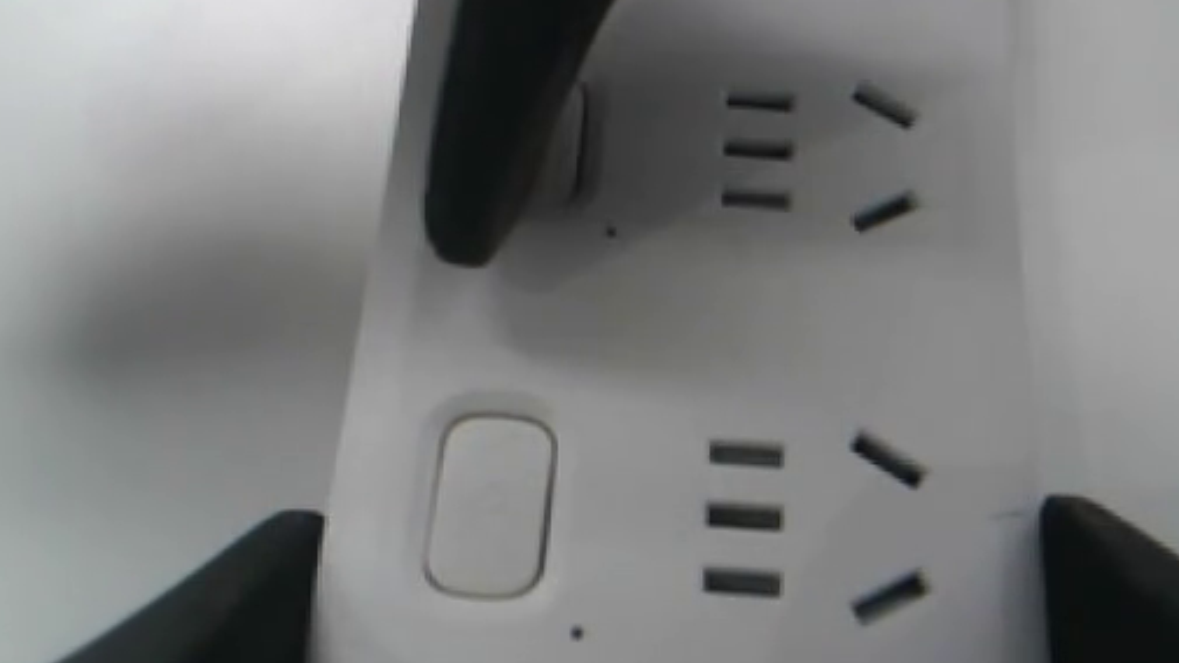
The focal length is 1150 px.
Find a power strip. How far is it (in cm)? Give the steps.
Position in the image: (673, 311)
Opposite edges: (356, 356), (1028, 356)
Apparent size = 1028 - 356 = 672 px
Physical size ≈ 6.9 cm
Distance = focal length · physical size / apparent size = 1150 · 6.9 / 672 = 11.8 cm
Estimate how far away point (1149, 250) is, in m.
0.159
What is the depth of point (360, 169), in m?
0.158
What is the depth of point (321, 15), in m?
0.166
